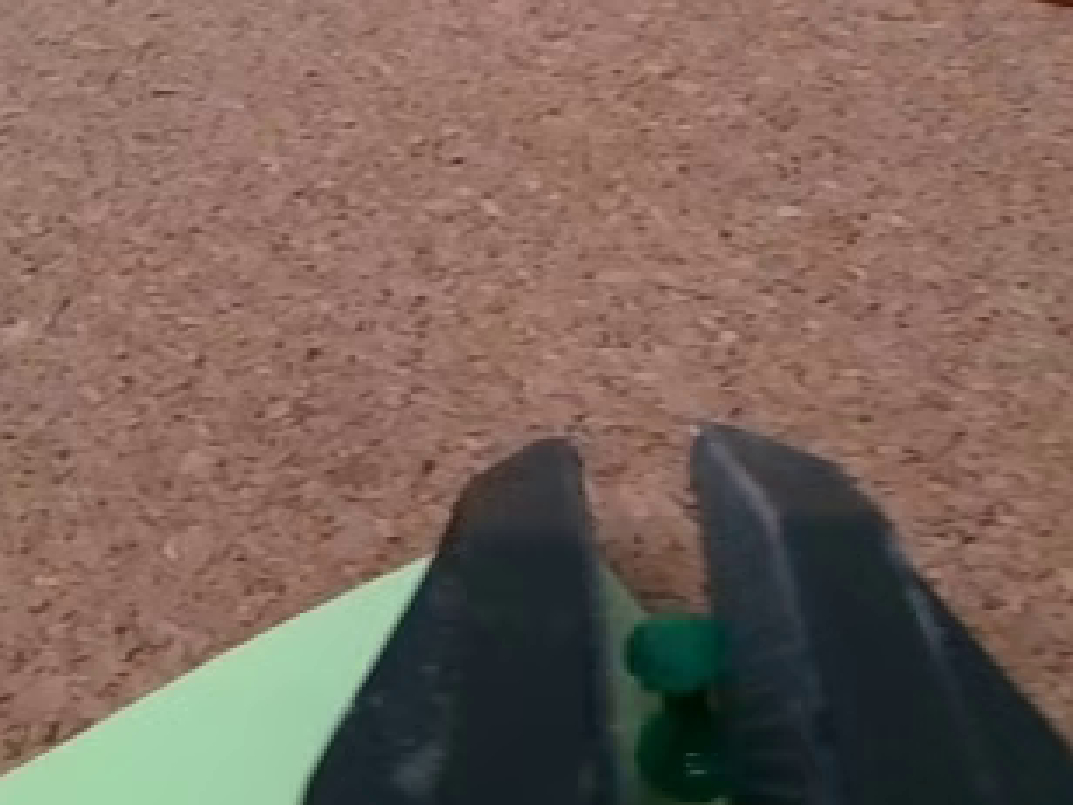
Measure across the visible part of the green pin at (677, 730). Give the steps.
True size ≈ 1.3 cm
Edge pixels: (672, 611), (681, 799)
Size in pixels = √((681 - 672)² + (799 - 611)²) = 188 px
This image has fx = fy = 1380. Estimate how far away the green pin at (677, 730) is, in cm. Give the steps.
Distance = focal length · true size / size in pixels = 1380 · 1.3 / 188 = 9.5 cm
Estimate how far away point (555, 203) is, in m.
0.144
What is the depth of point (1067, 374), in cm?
11.9
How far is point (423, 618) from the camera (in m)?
0.077
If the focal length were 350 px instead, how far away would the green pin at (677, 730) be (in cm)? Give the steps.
Distance = focal length · true size / size in pixels = 350 · 1.3 / 188 = 2.4 cm
